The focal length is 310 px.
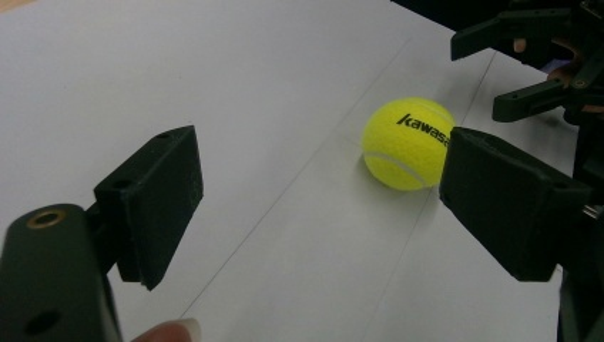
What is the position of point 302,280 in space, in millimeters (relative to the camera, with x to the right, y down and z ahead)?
(1, 68, 192)

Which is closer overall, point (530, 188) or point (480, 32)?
point (530, 188)

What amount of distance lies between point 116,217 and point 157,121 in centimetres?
18.8

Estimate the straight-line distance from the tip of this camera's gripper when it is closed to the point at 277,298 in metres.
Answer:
0.113

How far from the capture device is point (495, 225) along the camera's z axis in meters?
0.083

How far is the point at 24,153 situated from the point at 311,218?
19.8 centimetres

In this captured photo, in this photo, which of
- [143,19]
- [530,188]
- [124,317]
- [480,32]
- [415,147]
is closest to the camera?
[530,188]

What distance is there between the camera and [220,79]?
273 mm

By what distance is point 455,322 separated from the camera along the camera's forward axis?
7.68 inches

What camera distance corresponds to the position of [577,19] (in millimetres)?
234

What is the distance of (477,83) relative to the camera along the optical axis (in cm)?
33.8

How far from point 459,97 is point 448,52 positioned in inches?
3.05

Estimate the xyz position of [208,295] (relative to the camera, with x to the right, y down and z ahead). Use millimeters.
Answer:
(-54, 72, 178)

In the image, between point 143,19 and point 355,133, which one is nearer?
point 355,133

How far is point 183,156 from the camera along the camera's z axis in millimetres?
90

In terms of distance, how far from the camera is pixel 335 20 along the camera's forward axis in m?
0.358

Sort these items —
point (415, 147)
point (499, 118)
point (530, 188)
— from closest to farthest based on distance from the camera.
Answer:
1. point (530, 188)
2. point (415, 147)
3. point (499, 118)

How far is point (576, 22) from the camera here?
235 millimetres

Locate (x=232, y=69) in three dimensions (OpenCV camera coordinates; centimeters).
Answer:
(-6.3, -9.4, 28.3)

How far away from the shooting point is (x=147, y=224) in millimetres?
72

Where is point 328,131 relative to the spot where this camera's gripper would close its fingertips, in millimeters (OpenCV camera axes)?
(18, -29, 154)

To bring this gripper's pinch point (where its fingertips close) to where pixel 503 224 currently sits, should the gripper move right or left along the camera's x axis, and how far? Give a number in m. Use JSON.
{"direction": "right", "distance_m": 0.048}

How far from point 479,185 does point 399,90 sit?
24.2 cm

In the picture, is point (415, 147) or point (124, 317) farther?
point (415, 147)

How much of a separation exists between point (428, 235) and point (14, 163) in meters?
0.286

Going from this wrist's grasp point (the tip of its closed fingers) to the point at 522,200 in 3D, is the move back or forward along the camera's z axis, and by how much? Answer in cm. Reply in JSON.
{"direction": "back", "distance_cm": 3.4}

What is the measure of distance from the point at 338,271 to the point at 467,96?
0.794 ft
